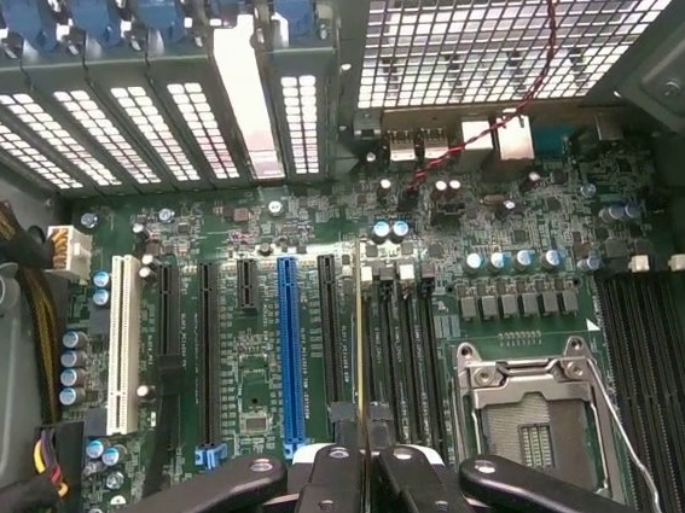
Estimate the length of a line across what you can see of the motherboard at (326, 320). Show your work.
True span ≈ 27.7 cm
Endpoints: (68, 325), (602, 316)
Apparent span = √((602 − 68)² + (325 − 316)²) = 534 px
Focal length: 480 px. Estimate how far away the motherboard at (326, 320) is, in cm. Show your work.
Depth = focal length × true span ÷ apparent span = 480 × 27.7 ÷ 534 = 24.9 cm
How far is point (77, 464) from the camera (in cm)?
22.1
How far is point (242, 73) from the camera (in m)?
0.17
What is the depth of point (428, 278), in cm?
23.2
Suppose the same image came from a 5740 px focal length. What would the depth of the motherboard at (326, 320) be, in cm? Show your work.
Depth = focal length × true span ÷ apparent span = 5740 × 27.7 ÷ 534 = 297.7 cm
